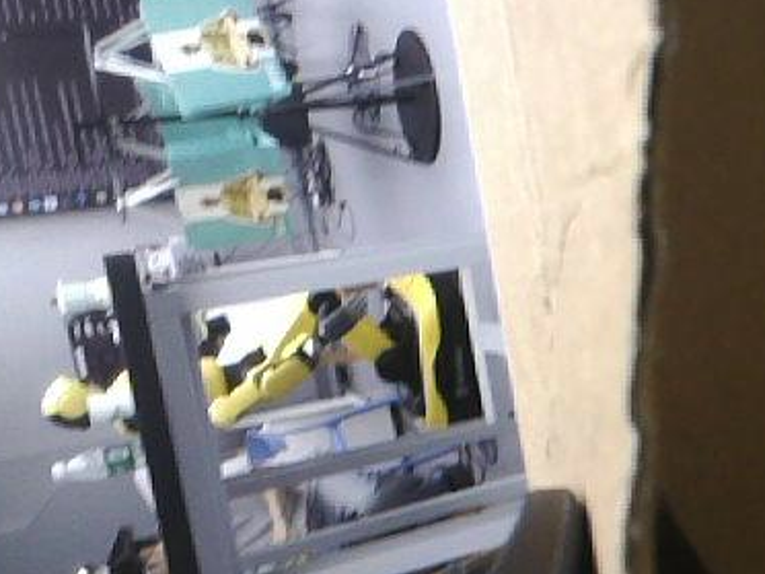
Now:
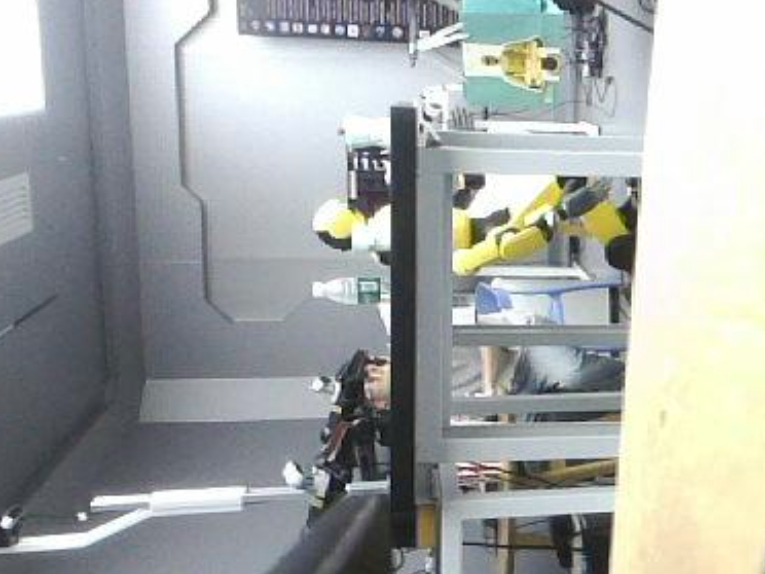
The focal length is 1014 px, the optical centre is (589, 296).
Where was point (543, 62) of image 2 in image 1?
[268, 194]
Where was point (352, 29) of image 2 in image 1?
[49, 202]
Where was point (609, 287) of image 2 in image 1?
[389, 404]
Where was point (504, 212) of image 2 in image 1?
[258, 352]
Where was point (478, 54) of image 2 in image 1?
[194, 198]
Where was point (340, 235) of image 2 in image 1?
[75, 414]
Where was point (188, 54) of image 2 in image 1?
out of view
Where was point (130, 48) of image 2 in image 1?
out of view
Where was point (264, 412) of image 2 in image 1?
out of view
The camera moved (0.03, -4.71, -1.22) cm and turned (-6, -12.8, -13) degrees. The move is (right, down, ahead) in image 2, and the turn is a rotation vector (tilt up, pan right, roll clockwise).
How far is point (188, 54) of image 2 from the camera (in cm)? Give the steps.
In image 1: out of view, so can't triangulate
Estimated depth ≈ 508.8 cm
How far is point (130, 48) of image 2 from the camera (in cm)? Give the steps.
In image 1: out of view, so can't triangulate
Estimated depth ≈ 502.1 cm
